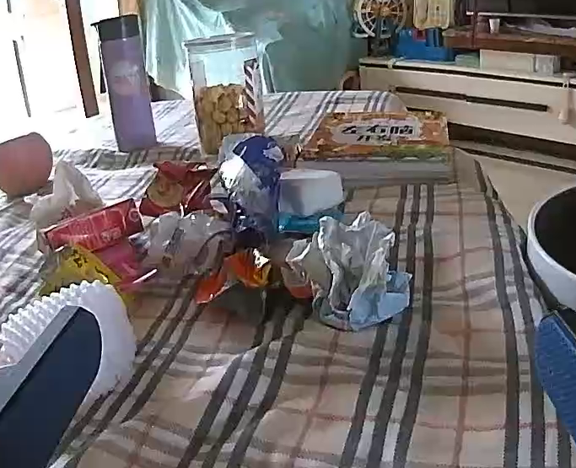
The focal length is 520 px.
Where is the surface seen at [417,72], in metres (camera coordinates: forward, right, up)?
(1.957, 0.518, 0.638)

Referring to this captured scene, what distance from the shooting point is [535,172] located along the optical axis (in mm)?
1648

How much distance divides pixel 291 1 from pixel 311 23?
174 millimetres

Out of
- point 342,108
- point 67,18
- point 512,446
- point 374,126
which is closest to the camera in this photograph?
point 512,446

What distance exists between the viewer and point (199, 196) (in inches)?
17.41

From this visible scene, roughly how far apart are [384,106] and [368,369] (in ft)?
1.788

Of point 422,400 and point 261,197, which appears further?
point 261,197

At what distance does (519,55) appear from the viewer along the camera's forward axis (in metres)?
1.664

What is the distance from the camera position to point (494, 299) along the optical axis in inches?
11.90

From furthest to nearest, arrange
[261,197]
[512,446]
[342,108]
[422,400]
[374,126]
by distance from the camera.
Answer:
[342,108], [374,126], [261,197], [422,400], [512,446]

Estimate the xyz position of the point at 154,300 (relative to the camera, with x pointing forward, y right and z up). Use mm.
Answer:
(365, -95, -49)

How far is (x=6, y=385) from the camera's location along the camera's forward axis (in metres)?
0.077

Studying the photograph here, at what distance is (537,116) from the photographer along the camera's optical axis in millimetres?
1655

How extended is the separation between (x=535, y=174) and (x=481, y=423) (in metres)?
1.623

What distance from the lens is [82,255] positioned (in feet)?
1.206

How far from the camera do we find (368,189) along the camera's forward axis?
0.487 metres

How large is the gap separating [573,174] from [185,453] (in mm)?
1704

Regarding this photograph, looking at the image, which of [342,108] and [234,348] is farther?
[342,108]

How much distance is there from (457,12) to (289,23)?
71.3 cm

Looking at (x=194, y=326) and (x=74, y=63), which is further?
(x=74, y=63)

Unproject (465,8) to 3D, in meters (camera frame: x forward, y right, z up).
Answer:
(1.873, 0.717, 0.900)

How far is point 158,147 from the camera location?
0.708 m

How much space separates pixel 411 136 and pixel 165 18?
83.31 inches
